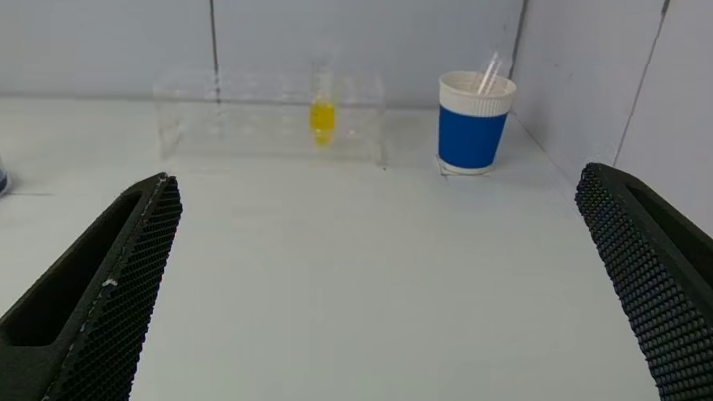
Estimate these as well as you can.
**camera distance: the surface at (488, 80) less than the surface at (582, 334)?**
nope

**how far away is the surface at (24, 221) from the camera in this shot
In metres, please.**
approx. 0.436 m

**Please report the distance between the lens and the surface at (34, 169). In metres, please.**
approx. 0.518 m

